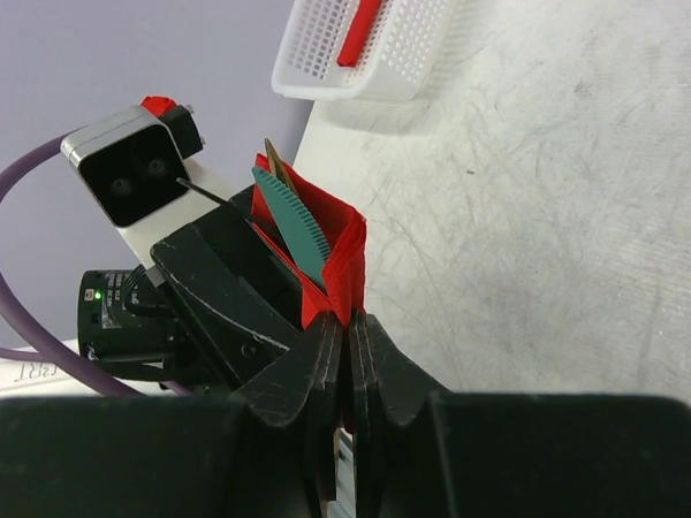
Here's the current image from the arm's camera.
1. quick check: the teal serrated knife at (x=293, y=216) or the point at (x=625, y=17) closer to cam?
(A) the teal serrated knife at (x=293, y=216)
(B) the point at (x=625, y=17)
A
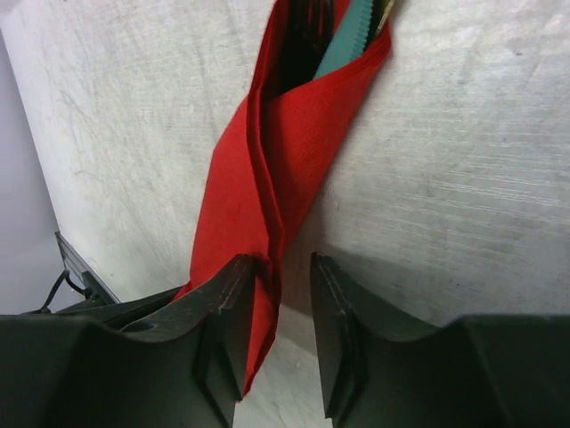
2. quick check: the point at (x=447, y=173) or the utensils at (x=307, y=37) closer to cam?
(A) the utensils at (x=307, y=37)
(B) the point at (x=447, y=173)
B
